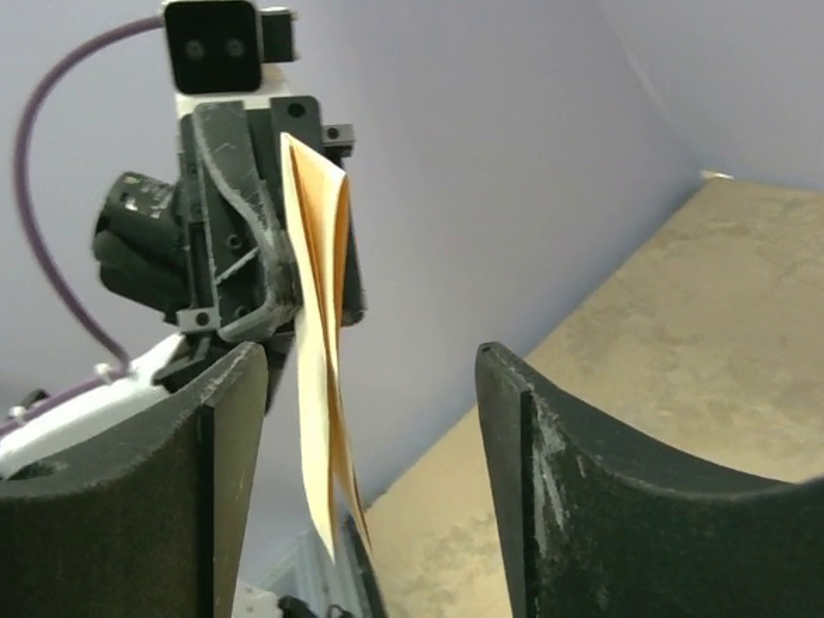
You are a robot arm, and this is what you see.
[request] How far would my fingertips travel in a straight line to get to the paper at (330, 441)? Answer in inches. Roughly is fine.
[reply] 1
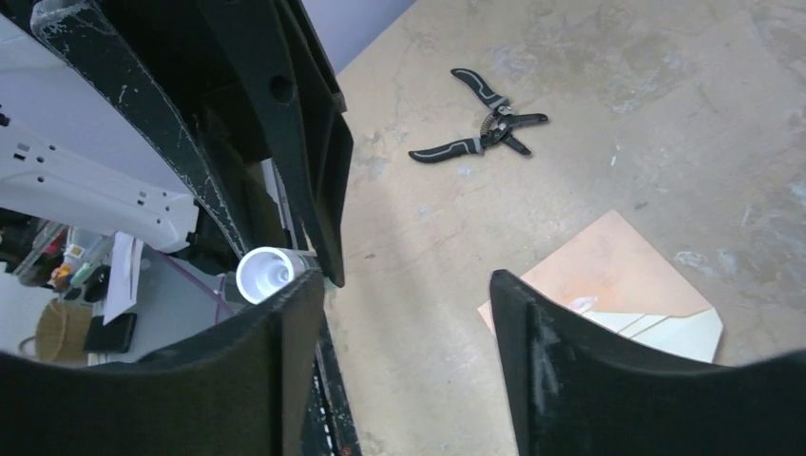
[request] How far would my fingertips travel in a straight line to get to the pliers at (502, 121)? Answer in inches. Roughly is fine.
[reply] 15
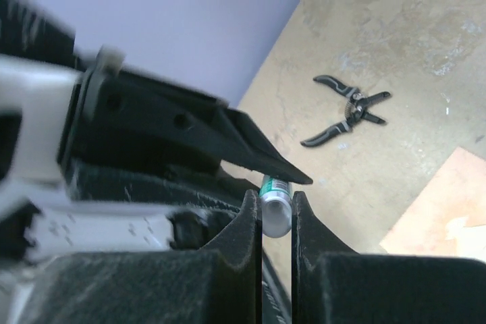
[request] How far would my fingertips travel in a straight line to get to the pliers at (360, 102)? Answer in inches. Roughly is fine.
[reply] 14
